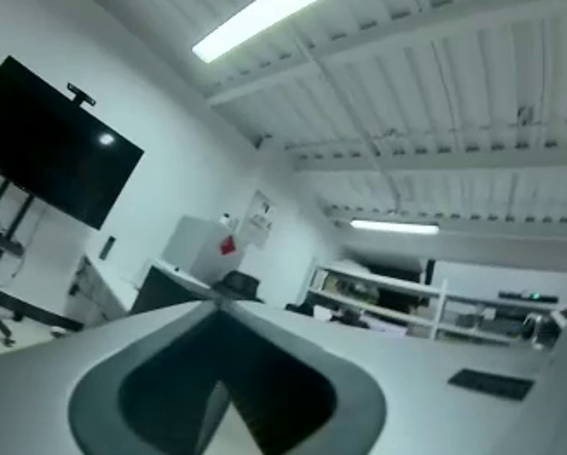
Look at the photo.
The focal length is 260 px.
Comparing how far the surface at (32, 285) and the surface at (311, 146) are from the camera, the farther is the surface at (311, 146).
The range offset of the surface at (290, 240) beyond the surface at (420, 145) is 2.37 m.
The distance between the lens and the surface at (453, 89) is 2.87 m.
By my estimate, the surface at (80, 167) is 2.16 m from the camera.
Measured in 3D, the distance from the surface at (290, 240) to the surface at (26, 30) is 6.55 m.
The camera is separated from the surface at (26, 30) by 1.74 m.
The Euclidean distance from the surface at (32, 285) to the surface at (453, 89) measures 5.89 m.
